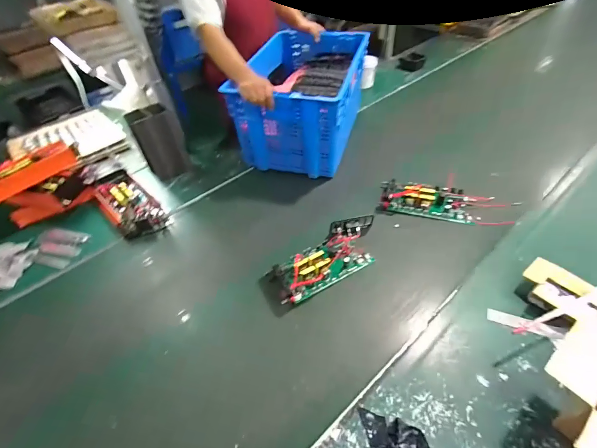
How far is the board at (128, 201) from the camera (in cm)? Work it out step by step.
Edges: (103, 177), (152, 233)
Real size ~ 25.1 cm
Apparent size = sqrt((152 - 103)**2 + (233 - 177)**2) = 74 px
Focal length ~ 320 px
Distance = focal length * real size / apparent size = 320 * 25.1 / 74 = 108.5 cm
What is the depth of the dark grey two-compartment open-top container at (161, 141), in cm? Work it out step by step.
Edges: (145, 107), (180, 175)
Real size ~ 27.9 cm
Apparent size = sqrt((180 - 145)**2 + (175 - 107)**2) = 76 px
Distance = focal length * real size / apparent size = 320 * 27.9 / 76 = 117.5 cm
